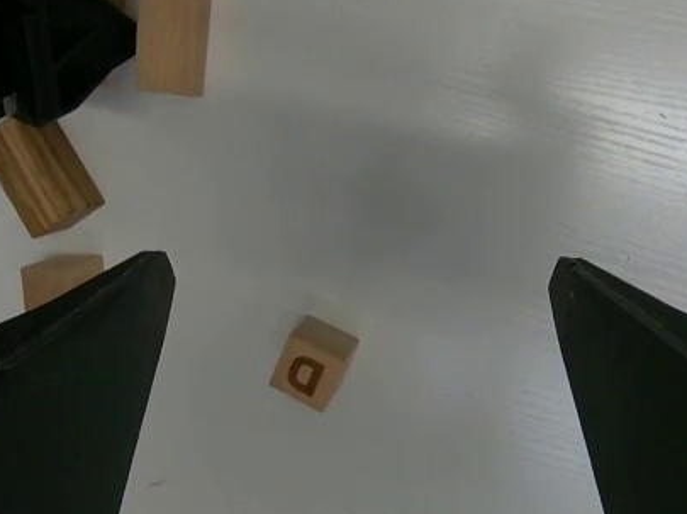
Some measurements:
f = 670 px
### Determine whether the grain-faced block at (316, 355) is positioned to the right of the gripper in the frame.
no

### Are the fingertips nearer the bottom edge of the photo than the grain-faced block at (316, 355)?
no

